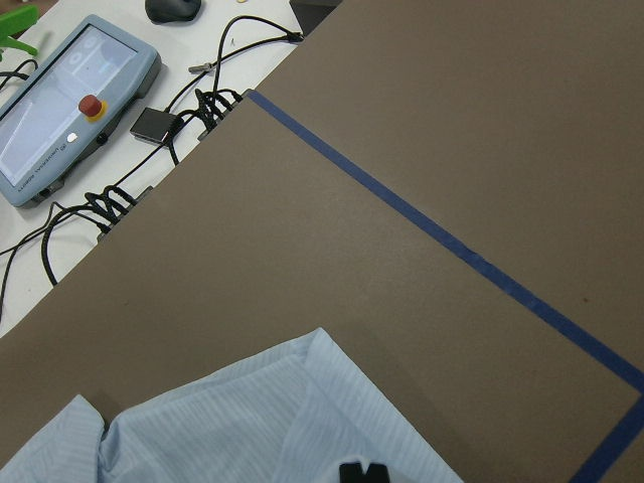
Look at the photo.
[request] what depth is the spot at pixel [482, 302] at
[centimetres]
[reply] Somewhere near 30 cm.
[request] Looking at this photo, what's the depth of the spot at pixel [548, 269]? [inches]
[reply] The camera is 12 in from the spot at pixel [548, 269].
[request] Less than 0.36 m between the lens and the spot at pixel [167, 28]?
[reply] No
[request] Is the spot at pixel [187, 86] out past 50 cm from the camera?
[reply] Yes
